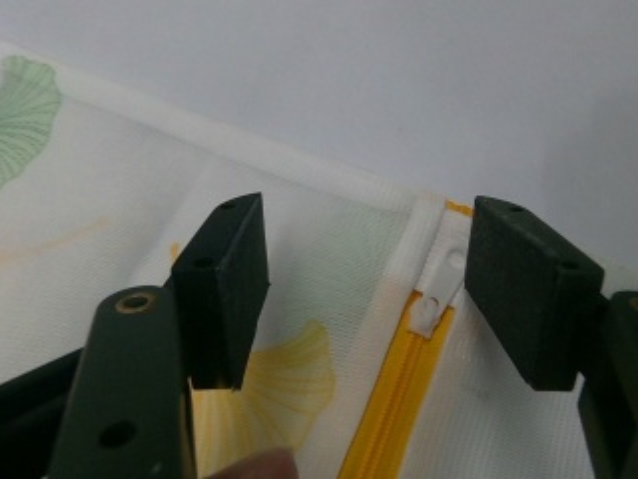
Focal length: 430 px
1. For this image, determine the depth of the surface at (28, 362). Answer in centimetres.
10.9 cm
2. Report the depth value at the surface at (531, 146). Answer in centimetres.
13.5 cm
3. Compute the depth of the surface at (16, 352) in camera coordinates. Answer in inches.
4.3 in
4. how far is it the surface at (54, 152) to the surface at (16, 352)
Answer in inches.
2.4 in
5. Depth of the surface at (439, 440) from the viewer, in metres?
0.100 m
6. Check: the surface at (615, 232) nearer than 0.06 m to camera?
no
